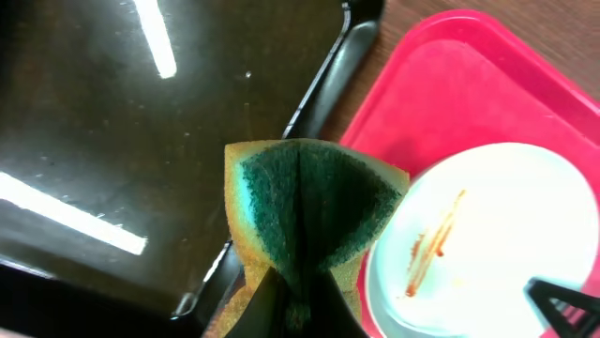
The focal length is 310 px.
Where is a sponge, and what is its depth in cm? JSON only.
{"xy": [313, 193], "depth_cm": 8.4}
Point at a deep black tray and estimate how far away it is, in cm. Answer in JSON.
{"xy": [117, 130], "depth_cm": 18.7}
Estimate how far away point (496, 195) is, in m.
0.232
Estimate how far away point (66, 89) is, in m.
0.178
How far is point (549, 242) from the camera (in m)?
0.244
